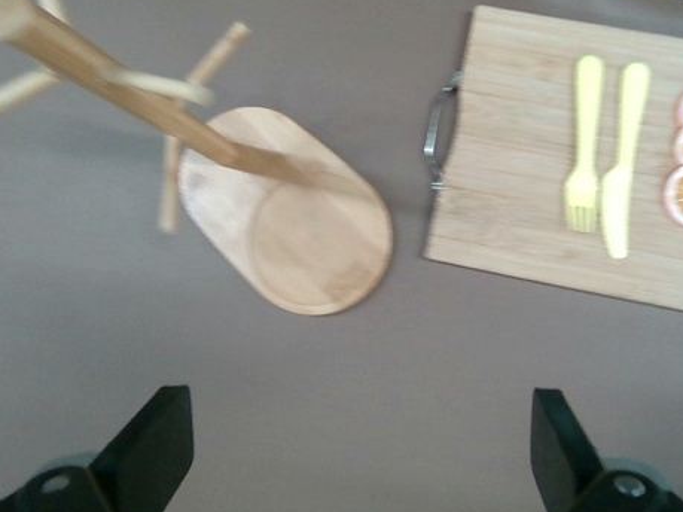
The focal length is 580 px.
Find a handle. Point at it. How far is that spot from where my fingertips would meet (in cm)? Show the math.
Where the fingertips would meet: pixel (361, 421), depth ≈ 16.4 cm
Handle: pixel (636, 78), depth ≈ 50.4 cm
Ahead = object depth − fingertip depth = 50.4 − 16.4 = 34.0 cm
Right of the fingertips ≈ 22.0 cm
Down from the fingertips ≈ -17.2 cm
Distance = √(ahead² + right² + down²) = √(34.0² + 22.0² + (-17.2)²) = 44.0 cm
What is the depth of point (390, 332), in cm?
51.2
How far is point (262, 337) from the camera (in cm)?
52.0
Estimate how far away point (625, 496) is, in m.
0.102
